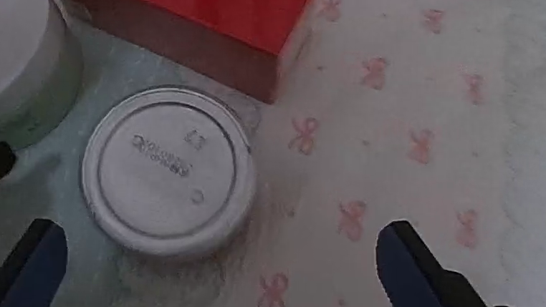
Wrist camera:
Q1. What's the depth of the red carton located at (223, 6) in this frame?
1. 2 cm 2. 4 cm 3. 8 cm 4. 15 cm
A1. 4

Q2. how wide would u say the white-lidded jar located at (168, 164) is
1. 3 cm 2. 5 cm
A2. 2

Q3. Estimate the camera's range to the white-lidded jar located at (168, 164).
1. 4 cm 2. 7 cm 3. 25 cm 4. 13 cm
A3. 4

